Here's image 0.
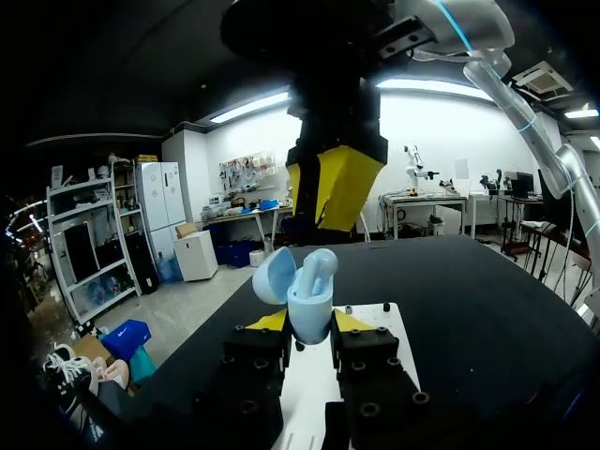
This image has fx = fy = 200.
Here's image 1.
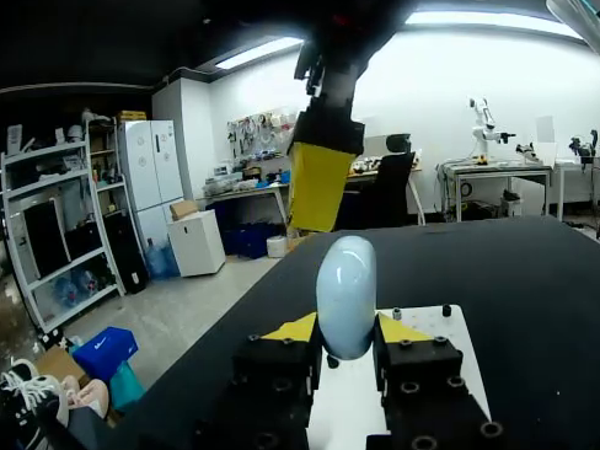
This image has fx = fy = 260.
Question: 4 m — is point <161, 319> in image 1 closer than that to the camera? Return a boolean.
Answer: True

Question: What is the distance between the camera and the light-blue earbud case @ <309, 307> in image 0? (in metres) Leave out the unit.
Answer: 0.09

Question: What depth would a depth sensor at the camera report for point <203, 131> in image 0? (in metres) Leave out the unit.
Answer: 3.19

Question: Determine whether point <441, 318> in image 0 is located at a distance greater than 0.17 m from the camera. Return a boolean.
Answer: True

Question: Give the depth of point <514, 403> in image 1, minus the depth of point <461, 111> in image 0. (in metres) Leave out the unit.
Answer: -2.03

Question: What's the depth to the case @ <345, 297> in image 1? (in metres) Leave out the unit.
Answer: 0.09

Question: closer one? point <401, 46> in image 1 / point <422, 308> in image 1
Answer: point <422, 308> in image 1

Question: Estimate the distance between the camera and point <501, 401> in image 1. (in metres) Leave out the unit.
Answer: 0.13

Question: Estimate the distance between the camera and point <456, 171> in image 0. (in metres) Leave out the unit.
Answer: 2.19

